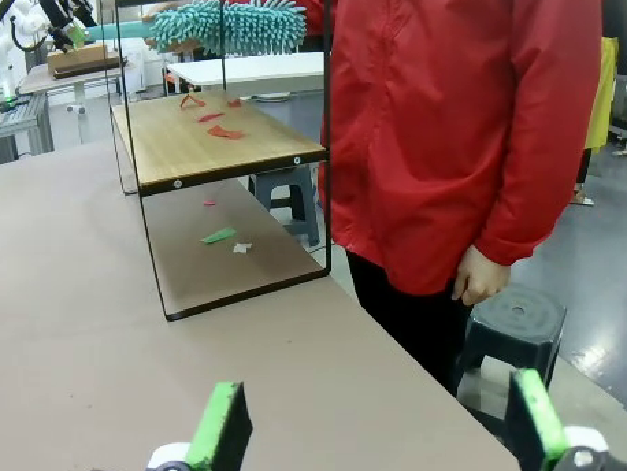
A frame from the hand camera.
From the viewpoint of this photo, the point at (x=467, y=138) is 59.8 centimetres away.
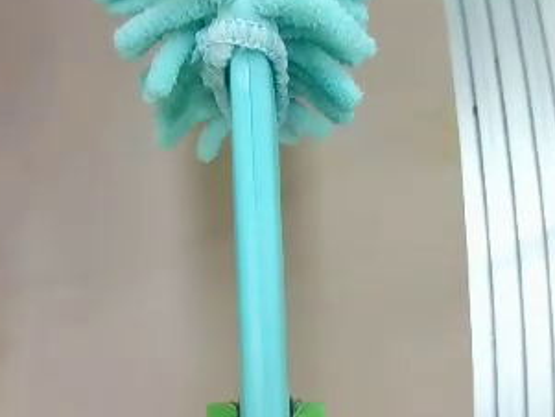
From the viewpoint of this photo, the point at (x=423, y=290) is 43.5 centimetres away.
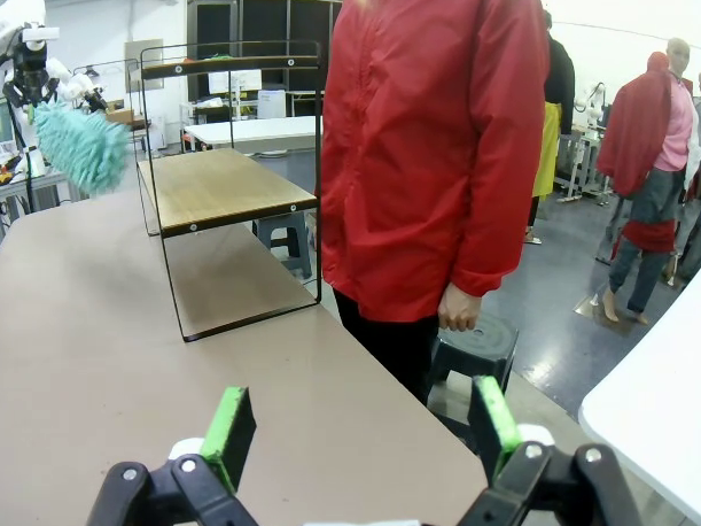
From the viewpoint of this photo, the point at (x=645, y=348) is 51.8 centimetres away.
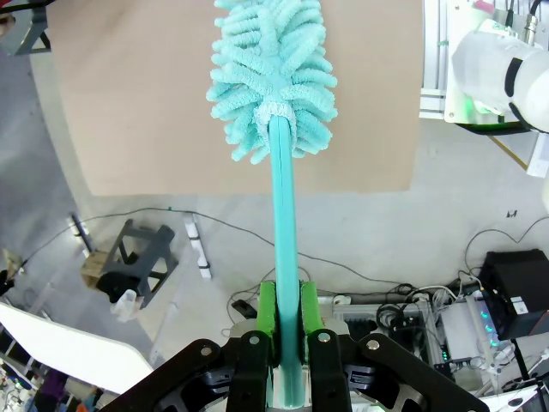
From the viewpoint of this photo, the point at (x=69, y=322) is 269.1 centimetres away.
